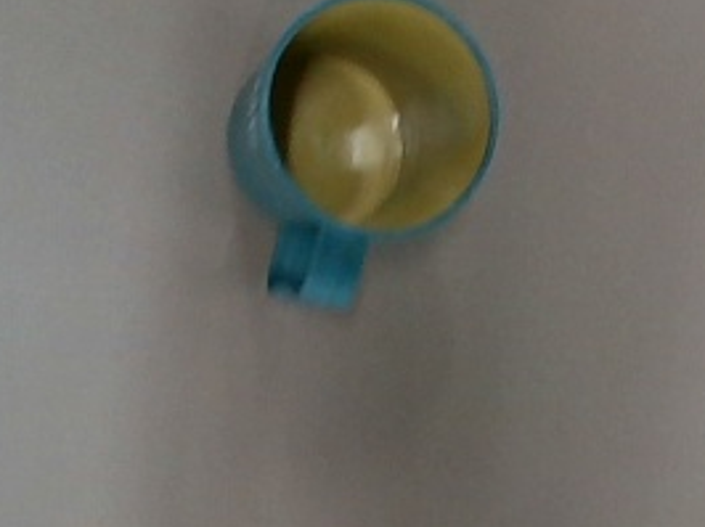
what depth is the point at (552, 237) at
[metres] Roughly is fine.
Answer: ~0.46 m
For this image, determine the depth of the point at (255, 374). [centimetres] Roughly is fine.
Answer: ~43 cm
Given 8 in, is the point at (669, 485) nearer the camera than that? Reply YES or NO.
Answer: NO
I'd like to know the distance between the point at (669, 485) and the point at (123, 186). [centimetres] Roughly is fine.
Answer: ~28 cm
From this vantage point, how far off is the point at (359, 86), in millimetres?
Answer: ~439 mm
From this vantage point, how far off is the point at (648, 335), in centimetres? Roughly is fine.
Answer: ~48 cm
